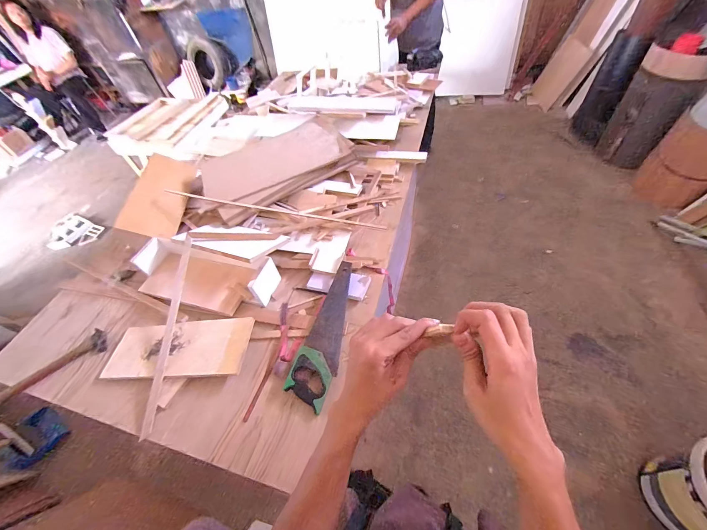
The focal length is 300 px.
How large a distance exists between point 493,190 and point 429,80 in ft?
2.826

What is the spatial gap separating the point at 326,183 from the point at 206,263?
0.533 meters

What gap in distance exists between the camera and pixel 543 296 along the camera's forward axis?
60.07 inches

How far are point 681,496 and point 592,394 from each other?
1.178ft

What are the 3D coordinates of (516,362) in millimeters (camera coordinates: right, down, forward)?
(149, 89, 273)

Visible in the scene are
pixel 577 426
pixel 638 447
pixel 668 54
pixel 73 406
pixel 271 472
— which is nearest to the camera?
pixel 271 472

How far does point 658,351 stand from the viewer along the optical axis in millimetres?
1289

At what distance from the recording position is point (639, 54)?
1805 mm

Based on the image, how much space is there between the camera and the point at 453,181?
2127 millimetres

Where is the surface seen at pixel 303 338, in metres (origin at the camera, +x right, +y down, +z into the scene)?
(-0.145, 0.214, 0.867)

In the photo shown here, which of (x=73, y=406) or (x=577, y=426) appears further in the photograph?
(x=577, y=426)

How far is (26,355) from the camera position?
937mm

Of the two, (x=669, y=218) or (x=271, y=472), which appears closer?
(x=271, y=472)

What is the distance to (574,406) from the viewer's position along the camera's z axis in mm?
1257

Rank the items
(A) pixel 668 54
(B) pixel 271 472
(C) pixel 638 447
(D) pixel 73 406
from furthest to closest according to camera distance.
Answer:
1. (A) pixel 668 54
2. (C) pixel 638 447
3. (D) pixel 73 406
4. (B) pixel 271 472

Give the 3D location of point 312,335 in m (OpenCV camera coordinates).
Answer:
(-0.121, 0.206, 0.869)

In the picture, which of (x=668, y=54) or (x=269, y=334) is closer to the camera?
(x=269, y=334)

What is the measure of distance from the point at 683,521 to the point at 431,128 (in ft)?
7.872

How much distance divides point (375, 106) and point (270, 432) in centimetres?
142.8

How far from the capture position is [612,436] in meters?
1.142

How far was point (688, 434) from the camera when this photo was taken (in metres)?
0.998

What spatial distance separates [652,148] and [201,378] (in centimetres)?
252.5

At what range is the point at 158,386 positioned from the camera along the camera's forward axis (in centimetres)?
80.3
